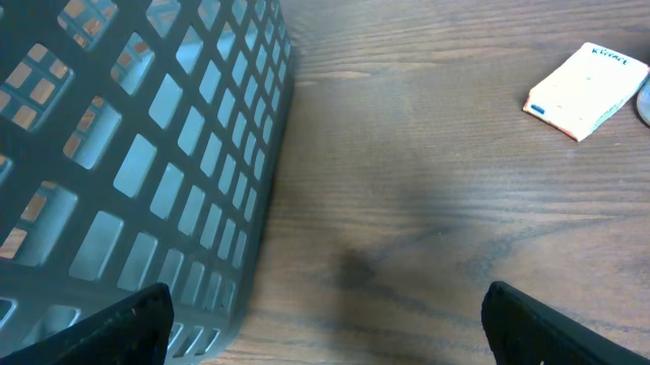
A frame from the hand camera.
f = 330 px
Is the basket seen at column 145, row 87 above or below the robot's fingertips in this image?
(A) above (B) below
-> A
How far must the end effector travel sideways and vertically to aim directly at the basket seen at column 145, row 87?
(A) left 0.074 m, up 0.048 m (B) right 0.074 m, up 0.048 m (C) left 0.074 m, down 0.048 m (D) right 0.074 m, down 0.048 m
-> A
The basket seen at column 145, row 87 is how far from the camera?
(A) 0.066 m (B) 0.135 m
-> B
